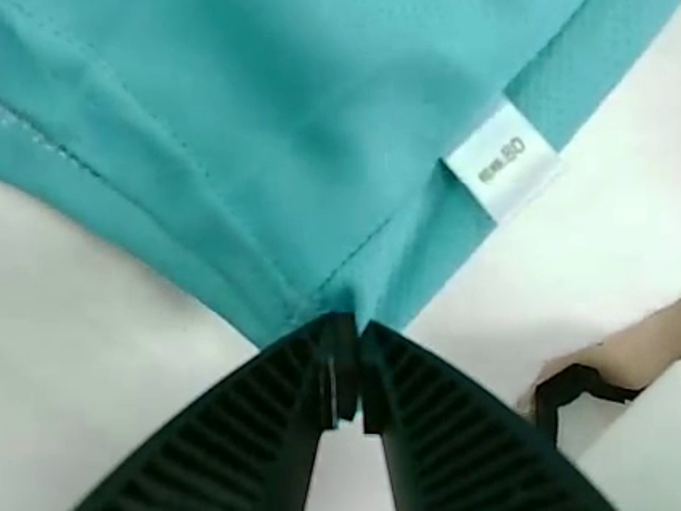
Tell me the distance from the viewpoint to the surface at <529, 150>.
About 15.0 centimeters.
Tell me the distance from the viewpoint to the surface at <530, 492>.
About 8.6 centimeters.
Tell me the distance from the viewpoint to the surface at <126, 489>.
About 9.0 centimeters.
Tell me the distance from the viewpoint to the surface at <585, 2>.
About 14.0 centimeters.
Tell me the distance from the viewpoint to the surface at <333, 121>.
About 14.4 centimeters.
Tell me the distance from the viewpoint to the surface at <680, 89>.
About 15.6 centimeters.
